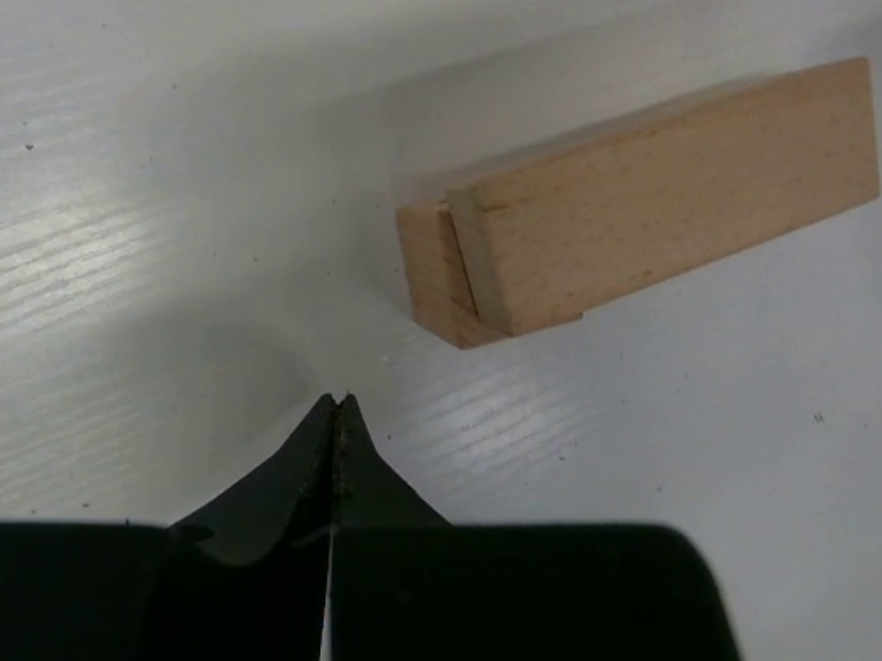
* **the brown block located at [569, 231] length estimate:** 9.0 centimetres.
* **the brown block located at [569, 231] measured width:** 3.0 centimetres.
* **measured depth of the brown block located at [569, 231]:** 12.2 centimetres.
